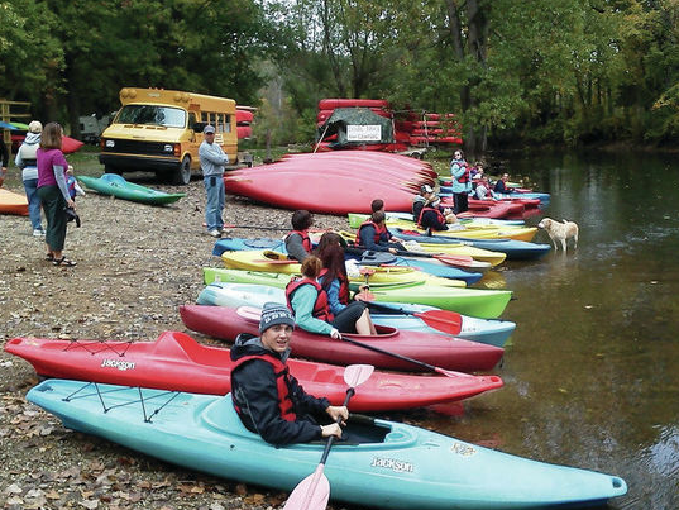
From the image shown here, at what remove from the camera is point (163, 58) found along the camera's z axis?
107 ft

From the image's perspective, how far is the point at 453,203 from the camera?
729 inches

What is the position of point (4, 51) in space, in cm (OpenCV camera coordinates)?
(-801, -487, 1940)

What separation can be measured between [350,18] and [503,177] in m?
13.5

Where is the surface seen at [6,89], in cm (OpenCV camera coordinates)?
(-1118, -557, 2724)

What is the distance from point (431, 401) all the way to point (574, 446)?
118 centimetres

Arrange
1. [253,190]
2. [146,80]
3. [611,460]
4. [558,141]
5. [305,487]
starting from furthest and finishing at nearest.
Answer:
[558,141] > [146,80] > [253,190] > [611,460] > [305,487]

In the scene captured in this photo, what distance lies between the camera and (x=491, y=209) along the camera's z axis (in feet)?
59.4

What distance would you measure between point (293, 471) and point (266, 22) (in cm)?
3400

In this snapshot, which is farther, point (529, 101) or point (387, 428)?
point (529, 101)

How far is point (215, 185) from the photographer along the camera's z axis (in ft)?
44.0

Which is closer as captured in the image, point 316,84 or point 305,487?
point 305,487

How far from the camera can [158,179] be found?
20095 millimetres

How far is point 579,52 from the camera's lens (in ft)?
98.5

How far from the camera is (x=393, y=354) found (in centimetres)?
711

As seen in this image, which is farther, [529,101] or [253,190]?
[529,101]

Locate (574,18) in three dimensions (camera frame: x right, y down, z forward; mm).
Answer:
(8804, -8847, 29254)

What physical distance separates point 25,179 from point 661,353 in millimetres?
9126

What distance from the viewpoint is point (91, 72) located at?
29042mm

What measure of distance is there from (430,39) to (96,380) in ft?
103

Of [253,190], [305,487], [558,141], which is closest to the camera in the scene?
[305,487]

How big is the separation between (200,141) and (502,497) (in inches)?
631

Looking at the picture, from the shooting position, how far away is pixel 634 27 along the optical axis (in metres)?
38.7
